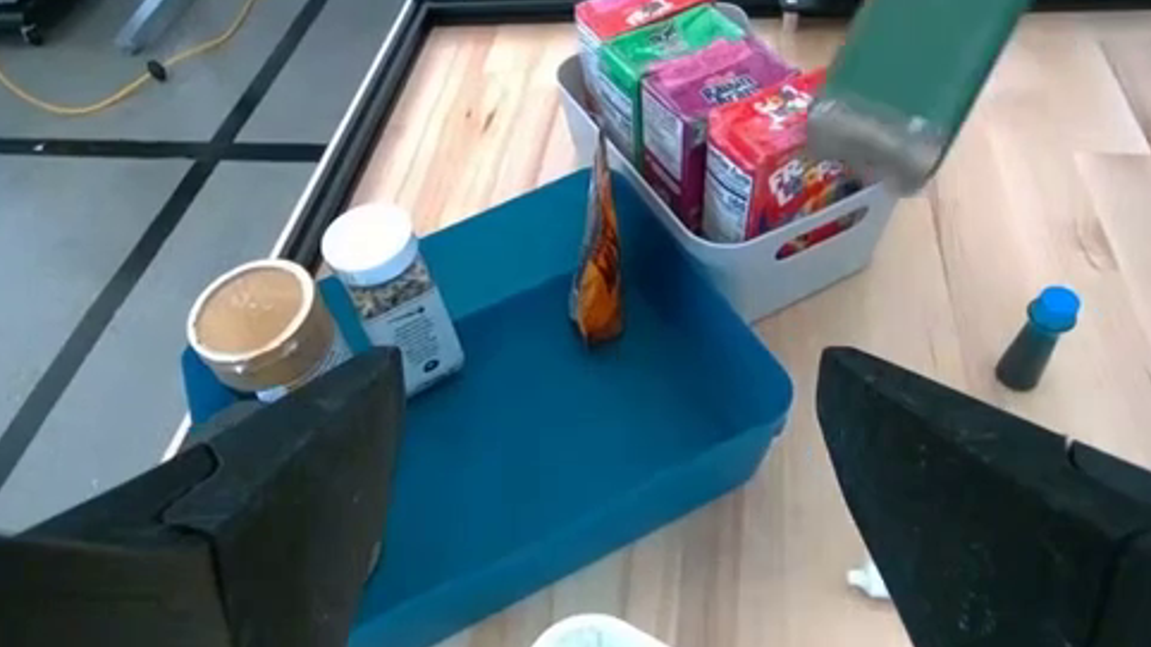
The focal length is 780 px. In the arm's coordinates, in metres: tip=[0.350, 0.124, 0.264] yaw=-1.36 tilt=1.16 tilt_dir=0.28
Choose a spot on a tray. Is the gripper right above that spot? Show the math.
Tray: at (574, 445)
Spot straight below the gripper: below the image
Error right in the image ≈ -0.038 m
Error up in the image ≈ 0.157 m
Image right, in the arm's axes = (cos(yaw), sin(yaw)) = (cos(-1.36), sin(-1.36)) = (0.209, -0.978)
Image up, in the arm's axes = (-sin(yaw), cos(yaw)) = (0.978, 0.209)
Move = error right × image right + error up × image up = -0.038 × (0.209, -0.978) + 0.157 × (0.978, 0.209) = (0.146, 0.070) m
New position = tip + move = (0.350, 0.124) + (0.146, 0.070) = (0.496, 0.194) m
Distance to move = √(0.146² + 0.070²) = 0.162 m
Lined up (within 0.02 m)? 0.162 ≥ 0.02, so no
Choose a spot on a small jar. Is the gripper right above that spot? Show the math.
Small jar: at (373, 256)
Spot straight below the gripper: below the image
Error right in the image ≈ -0.117 m
Error up in the image ≈ 0.196 m
Image right, in the arm's axes = (cos(yaw), sin(yaw)) = (cos(-1.36), sin(-1.36)) = (0.209, -0.978)
Image up, in the arm's axes = (-sin(yaw), cos(yaw)) = (0.978, 0.209)
Move = error right × image right + error up × image up = -0.117 × (0.209, -0.978) + 0.196 × (0.978, 0.209) = (0.167, 0.155) m
New position = tip + move = (0.350, 0.124) + (0.167, 0.155) = (0.517, 0.279) m
Distance to move = √(0.167² + 0.155²) = 0.228 m
Lined up (within 0.02 m)? 0.228 ≥ 0.02, so no
